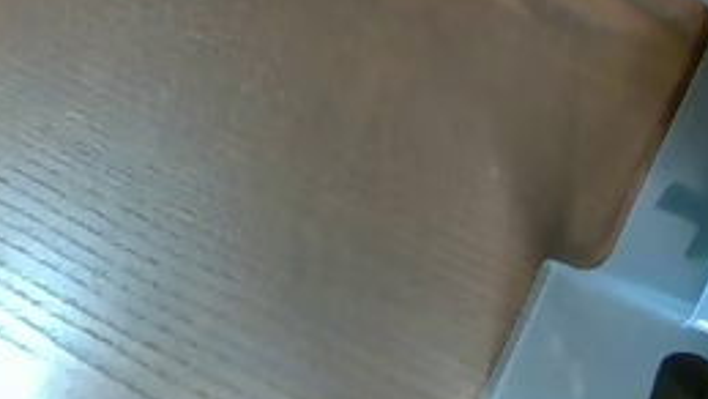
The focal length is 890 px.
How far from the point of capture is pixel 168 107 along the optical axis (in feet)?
0.978

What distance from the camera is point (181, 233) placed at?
30.8 cm

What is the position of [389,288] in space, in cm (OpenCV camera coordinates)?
(1.1, 3.0, 32.5)

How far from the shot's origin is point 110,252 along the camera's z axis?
304 mm

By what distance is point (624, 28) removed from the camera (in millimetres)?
322

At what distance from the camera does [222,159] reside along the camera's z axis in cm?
30.5

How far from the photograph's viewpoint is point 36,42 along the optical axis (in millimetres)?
286

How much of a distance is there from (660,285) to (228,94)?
15.1 cm

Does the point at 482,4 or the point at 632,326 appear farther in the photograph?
the point at 482,4

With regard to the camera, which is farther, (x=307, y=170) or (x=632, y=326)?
(x=307, y=170)

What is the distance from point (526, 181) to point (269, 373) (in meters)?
0.112

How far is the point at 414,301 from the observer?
0.327m

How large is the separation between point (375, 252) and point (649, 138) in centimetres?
10.4

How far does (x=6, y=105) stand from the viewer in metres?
0.288

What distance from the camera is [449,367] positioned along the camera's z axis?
33.4 centimetres

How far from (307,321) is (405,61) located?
9.7cm

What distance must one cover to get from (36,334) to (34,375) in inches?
0.59

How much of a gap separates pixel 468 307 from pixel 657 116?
94 mm

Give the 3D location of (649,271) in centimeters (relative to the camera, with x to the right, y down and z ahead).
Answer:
(9.4, 2.2, 31.3)

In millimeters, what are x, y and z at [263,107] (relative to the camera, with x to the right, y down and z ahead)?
(-31, -32, 304)
